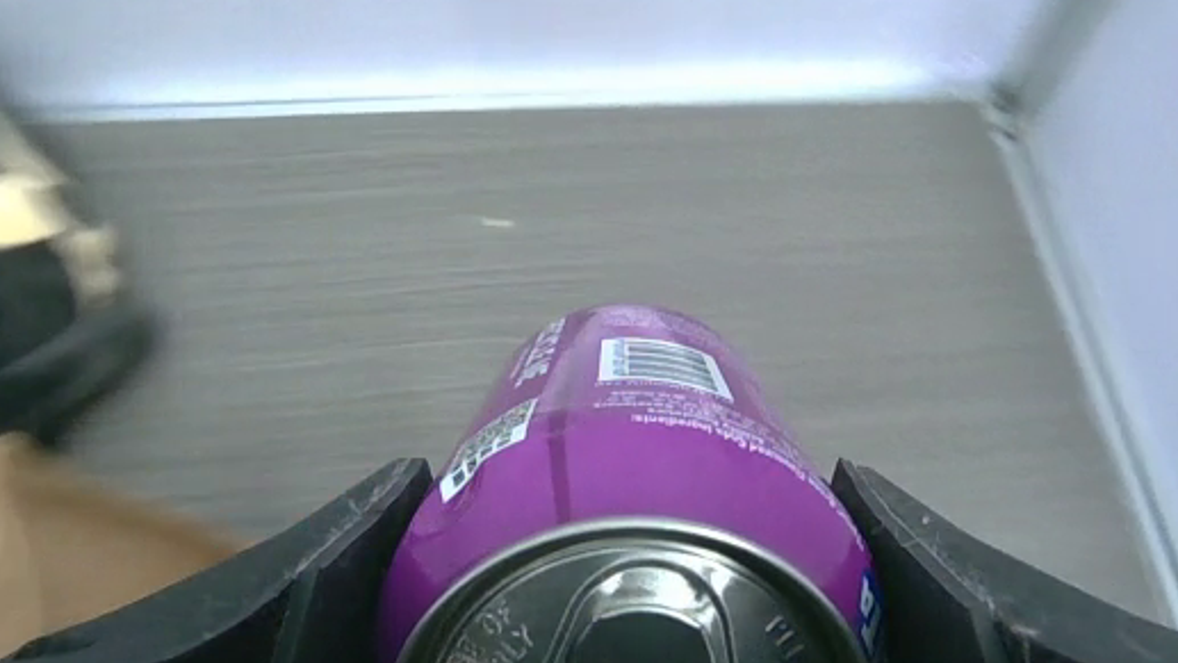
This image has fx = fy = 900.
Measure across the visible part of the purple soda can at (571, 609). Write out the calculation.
True size ~ 5.8 cm
Edges: (381, 609), (878, 609)
Size in the image = 878 - 381 = 497 px
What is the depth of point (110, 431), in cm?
54.0
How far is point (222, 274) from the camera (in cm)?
59.4
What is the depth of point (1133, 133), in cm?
61.3
